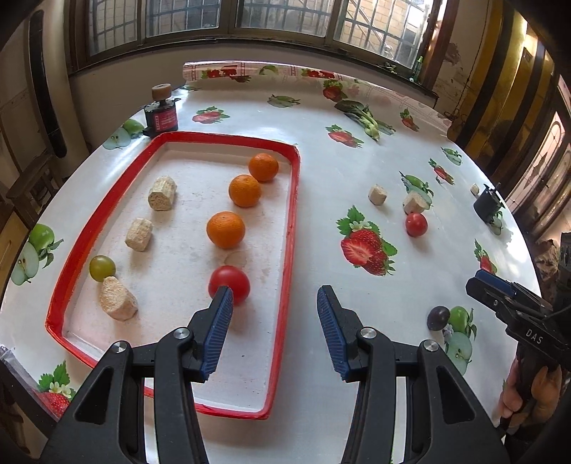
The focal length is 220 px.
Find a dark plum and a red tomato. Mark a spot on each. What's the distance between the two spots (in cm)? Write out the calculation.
Dark plum: pixel (439, 316), depth ≈ 16.6 cm
Red tomato: pixel (231, 276), depth ≈ 16.1 cm
Difference in the image plane ≈ 20.7 cm
Depth difference = 16.6 - 16.1 = 0.5 cm
Distance = sqrt(difference in the image plane^2 + depth difference^2) = sqrt(20.7^2 + 0.5^2) = 20.7 cm
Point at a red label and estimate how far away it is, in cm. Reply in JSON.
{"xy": [165, 120], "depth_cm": 30.2}
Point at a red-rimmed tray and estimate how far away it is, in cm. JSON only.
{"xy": [241, 390], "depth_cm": 13.3}
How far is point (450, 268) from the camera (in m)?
0.229
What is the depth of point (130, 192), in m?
0.230
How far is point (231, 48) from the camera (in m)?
0.932
